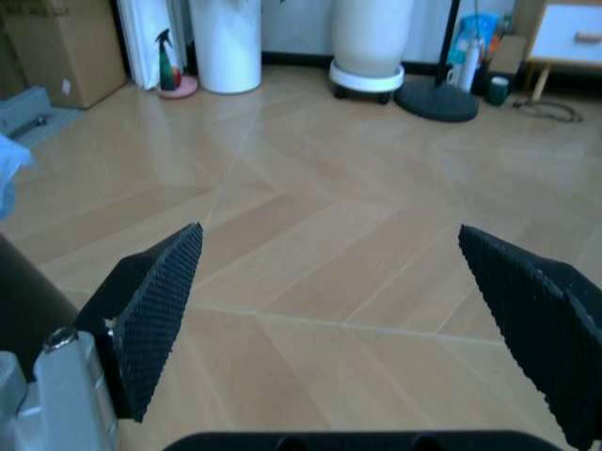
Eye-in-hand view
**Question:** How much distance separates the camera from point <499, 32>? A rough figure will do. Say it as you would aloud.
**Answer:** seventy inches

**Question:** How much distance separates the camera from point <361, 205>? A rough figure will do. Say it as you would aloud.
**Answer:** forty inches

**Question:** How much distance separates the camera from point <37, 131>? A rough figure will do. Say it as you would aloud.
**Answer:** fifty-one inches

